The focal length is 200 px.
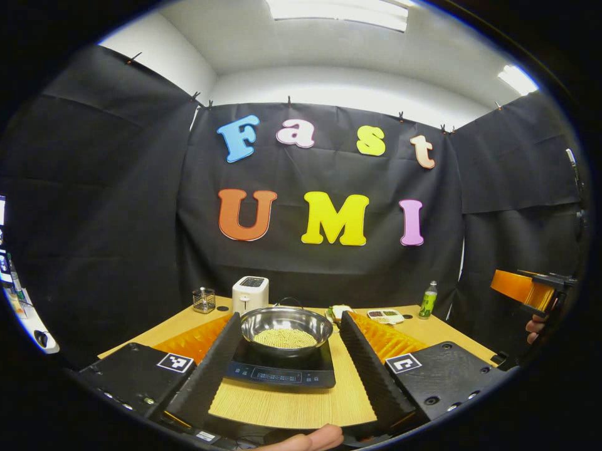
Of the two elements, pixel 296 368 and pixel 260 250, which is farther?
pixel 260 250

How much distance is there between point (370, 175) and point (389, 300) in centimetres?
79.1

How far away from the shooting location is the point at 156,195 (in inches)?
30.12

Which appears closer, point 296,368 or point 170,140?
point 296,368

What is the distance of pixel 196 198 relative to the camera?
3.133ft

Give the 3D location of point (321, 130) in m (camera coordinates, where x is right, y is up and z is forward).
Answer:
(0.123, 0.635, 1.056)

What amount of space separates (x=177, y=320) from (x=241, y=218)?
2.068 feet

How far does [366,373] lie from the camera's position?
0.072 m

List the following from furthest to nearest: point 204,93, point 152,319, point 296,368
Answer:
1. point 204,93
2. point 152,319
3. point 296,368

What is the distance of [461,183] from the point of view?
95.1 centimetres

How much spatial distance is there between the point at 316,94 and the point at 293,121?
1.298ft

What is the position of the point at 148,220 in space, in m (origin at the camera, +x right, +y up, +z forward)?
(-0.698, 0.027, 0.724)

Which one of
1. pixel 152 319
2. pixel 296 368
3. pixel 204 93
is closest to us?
pixel 296 368

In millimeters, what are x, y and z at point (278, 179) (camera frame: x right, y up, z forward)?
(-118, 273, 1014)

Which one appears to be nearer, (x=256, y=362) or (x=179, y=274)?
(x=256, y=362)

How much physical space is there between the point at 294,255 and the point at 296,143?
2.267ft

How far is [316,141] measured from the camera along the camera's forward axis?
1047 mm

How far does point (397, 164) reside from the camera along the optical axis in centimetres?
102.2

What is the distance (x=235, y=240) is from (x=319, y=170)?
1.969 ft

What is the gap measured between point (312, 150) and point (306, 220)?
445 millimetres

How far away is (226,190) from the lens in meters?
0.990

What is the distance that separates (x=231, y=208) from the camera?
98.0cm

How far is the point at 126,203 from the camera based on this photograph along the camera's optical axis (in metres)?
0.604
